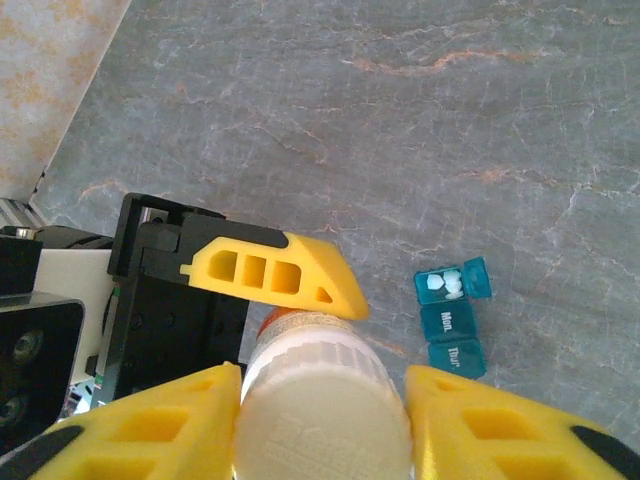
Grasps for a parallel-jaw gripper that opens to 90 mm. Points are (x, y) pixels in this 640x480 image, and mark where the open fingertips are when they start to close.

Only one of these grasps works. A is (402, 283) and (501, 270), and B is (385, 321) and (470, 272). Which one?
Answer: A

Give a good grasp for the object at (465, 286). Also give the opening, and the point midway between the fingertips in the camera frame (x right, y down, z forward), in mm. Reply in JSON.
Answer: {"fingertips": [[419, 344], [506, 287]], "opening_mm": 82, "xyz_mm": [109, 64, 310]}

